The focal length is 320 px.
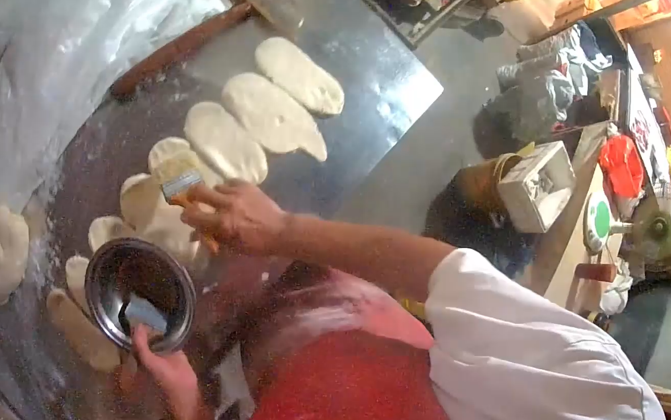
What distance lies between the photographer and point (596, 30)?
3.868 ft

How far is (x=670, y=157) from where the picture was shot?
3.896 ft

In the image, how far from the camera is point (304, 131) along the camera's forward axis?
1.803 feet

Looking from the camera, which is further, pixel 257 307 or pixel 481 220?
pixel 481 220

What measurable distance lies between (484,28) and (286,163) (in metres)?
1.657

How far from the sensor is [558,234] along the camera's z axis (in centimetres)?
102.0

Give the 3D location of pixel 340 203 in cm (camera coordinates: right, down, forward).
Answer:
(1.0, -1.2, 60.0)

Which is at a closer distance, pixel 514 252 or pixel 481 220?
pixel 514 252

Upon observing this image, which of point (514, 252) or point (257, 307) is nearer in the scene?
point (257, 307)

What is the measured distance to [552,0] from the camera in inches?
68.28

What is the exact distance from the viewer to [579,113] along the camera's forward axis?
1.360m

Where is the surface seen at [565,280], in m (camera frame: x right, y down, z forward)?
(0.838, 0.294, 0.922)

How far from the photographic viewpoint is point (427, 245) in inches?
14.16

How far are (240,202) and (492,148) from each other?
1.519m

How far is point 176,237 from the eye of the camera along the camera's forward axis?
0.484 meters

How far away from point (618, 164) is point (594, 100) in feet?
2.009

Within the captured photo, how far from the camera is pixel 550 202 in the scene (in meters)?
1.168

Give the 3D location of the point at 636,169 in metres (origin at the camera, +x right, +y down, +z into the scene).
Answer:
(1.387, -0.149, 0.952)

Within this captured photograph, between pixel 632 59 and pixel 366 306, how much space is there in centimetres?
204.4

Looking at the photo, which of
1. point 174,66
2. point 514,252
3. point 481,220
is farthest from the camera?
point 481,220

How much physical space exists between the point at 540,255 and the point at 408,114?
0.879 metres

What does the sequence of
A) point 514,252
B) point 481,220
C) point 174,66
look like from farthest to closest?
point 481,220, point 514,252, point 174,66

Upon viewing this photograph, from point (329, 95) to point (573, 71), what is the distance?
160.5 centimetres
